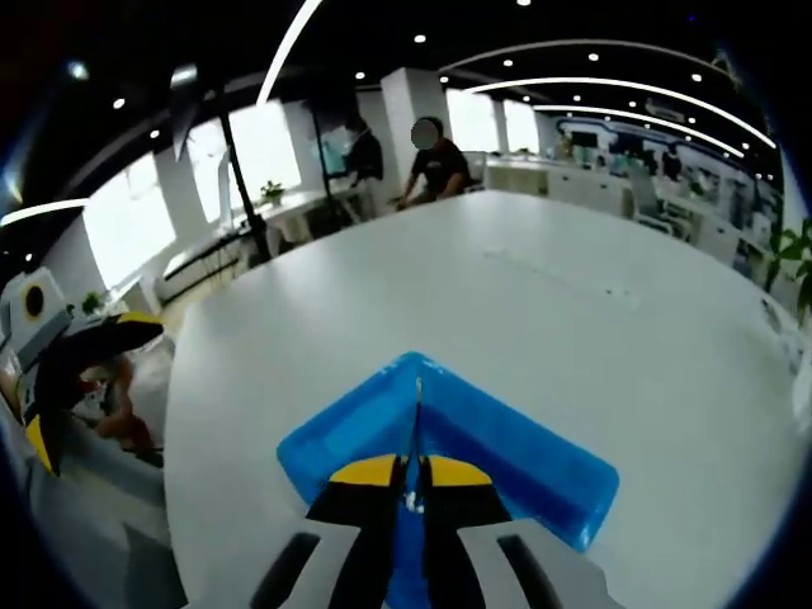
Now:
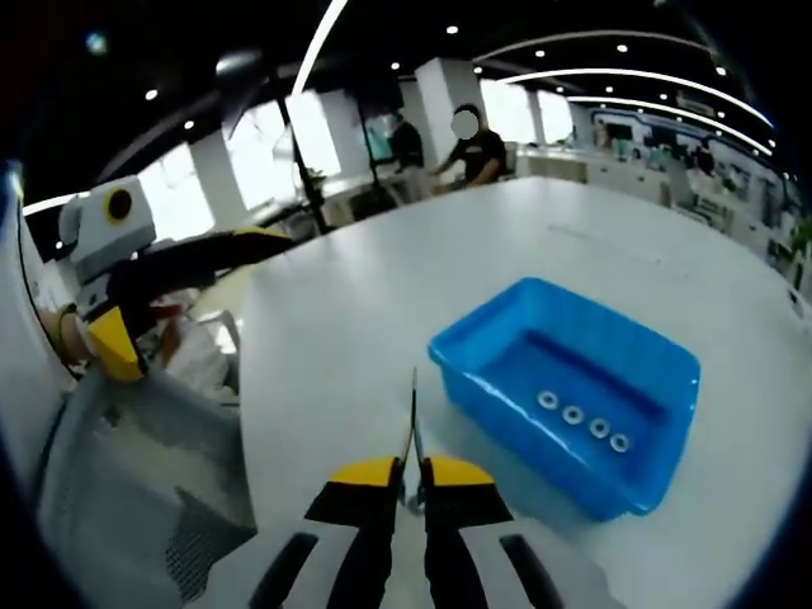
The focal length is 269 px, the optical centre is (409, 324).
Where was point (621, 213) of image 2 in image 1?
[574, 232]
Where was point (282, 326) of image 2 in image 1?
[202, 378]
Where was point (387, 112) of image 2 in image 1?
[343, 125]
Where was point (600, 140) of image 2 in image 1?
[565, 148]
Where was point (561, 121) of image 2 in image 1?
[526, 129]
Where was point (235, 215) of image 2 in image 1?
[196, 228]
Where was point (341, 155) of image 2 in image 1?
[301, 166]
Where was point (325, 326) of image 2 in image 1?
[234, 383]
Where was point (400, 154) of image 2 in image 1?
[355, 167]
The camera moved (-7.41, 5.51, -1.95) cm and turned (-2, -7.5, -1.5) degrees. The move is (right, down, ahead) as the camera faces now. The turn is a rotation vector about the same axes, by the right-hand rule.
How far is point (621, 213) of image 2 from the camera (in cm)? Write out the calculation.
In image 1: (574, 232)
Lens distortion: too large to triangulate
Depth by eye ≈ 47.8 cm
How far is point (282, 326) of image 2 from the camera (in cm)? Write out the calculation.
In image 1: (202, 378)
Lens distortion: too large to triangulate
Depth by eye ≈ 34.5 cm
